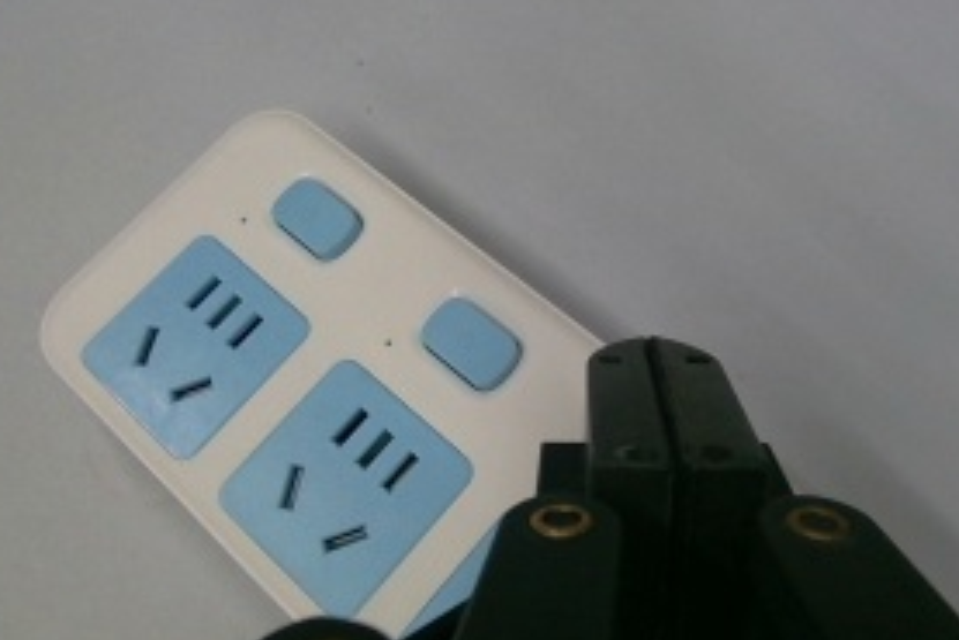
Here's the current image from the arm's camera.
Q1. Please tell me how long the small blue switch button at pixel (x=465, y=337) is. [centimeters] Answer in a sentence.
A1. In real life, the small blue switch button at pixel (x=465, y=337) is about 1.7 centimetres long.

Q2. Tell me how wide the small blue switch button at pixel (x=465, y=337) is. [centimeters] Answer in a sentence.
A2. To grasp the small blue switch button at pixel (x=465, y=337), the gripper must open about 1.2 centimetres.

Q3. Tell me how far into the scene the small blue switch button at pixel (x=465, y=337) sits, measured from the camera. [centimeters] Answer in a sentence.
A3. The small blue switch button at pixel (x=465, y=337) is at a depth of 13.4 centimetres.

